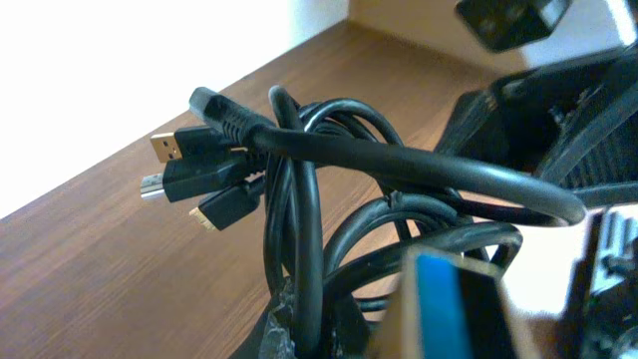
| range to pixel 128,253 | 46 cm |
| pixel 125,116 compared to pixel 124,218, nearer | pixel 124,218 |
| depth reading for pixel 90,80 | 50 cm |
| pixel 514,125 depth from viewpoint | 21 cm |
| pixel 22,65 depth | 43 cm |
